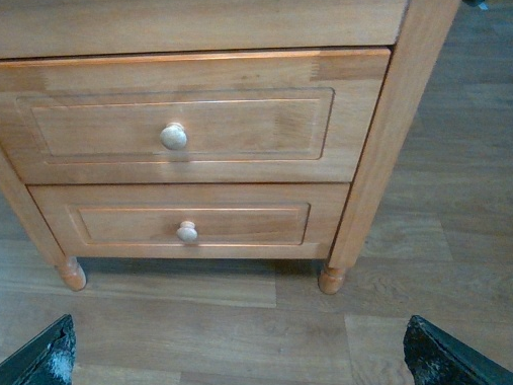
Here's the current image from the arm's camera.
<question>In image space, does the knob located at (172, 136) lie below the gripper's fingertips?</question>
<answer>no</answer>
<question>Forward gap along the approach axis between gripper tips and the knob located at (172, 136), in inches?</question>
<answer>11.8</answer>
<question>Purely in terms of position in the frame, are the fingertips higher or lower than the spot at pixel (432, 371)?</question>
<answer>higher</answer>
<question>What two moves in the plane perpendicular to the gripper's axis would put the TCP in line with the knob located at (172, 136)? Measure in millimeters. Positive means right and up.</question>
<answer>(-34, -40)</answer>
